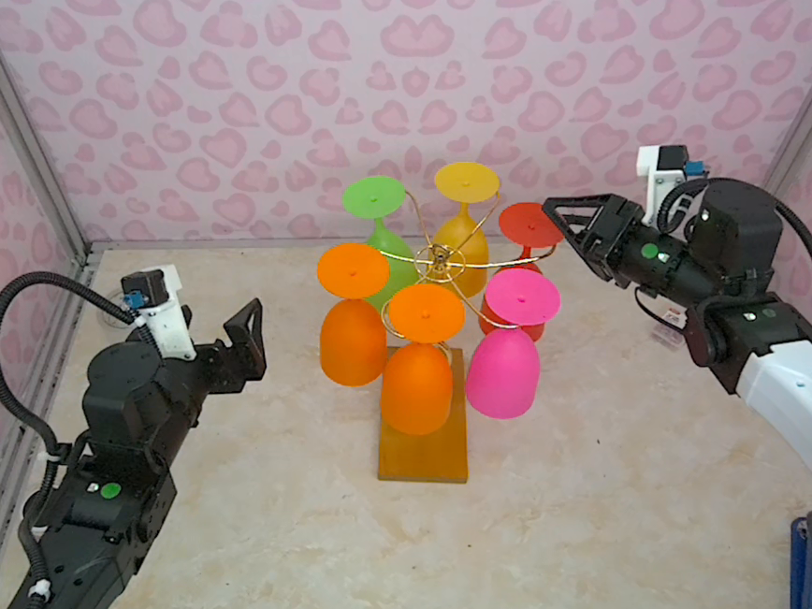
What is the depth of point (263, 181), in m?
1.17
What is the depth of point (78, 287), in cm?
58.3
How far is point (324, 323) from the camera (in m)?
0.81
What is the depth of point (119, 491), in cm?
56.0
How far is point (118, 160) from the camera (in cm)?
113.1
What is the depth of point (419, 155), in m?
1.13
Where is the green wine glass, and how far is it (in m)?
(378, 197), 0.823 m
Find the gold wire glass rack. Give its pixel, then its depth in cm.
(402, 457), 94.7 cm
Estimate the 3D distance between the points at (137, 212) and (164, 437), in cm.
70.3
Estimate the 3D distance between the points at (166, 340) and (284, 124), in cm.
53.7
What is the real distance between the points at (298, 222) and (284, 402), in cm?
35.3
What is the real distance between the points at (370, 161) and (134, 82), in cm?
37.4
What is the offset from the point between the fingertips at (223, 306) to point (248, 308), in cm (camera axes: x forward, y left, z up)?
-4.8, -3.6, -0.2
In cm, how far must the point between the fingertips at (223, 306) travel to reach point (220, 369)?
10.7
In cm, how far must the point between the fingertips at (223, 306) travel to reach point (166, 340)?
11.4
